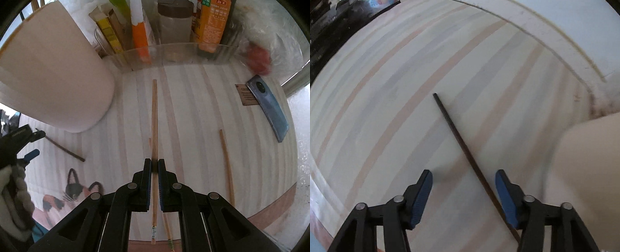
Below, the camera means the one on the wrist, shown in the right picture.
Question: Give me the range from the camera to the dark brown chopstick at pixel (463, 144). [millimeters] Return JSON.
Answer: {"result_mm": 120}

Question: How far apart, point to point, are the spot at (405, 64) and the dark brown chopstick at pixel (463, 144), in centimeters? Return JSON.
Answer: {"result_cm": 10.9}

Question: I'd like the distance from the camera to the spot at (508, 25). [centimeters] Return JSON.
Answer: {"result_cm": 16.4}

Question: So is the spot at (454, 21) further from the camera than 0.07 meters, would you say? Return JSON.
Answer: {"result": true}

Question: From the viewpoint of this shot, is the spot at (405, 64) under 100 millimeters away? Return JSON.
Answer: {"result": false}

